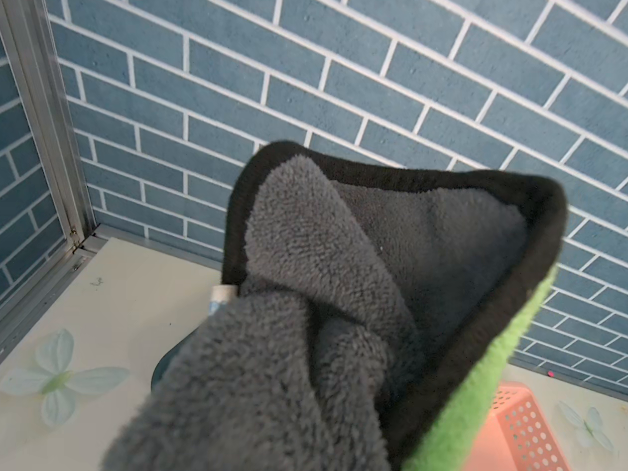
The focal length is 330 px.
Query: Which is the more distant of the point at (387,72) and the point at (159,276)?
Options: the point at (387,72) | the point at (159,276)
Result: the point at (159,276)
Query: Which is the more distant of the point at (216,82) and the point at (532,47)?
Options: the point at (532,47) | the point at (216,82)
Result: the point at (216,82)
